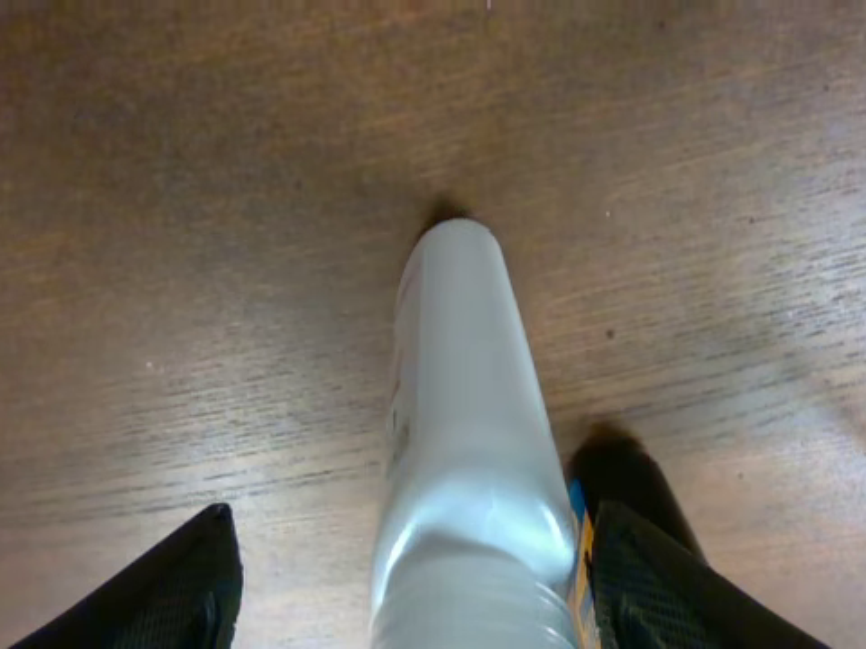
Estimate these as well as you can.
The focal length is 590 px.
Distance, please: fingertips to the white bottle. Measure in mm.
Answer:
15 mm
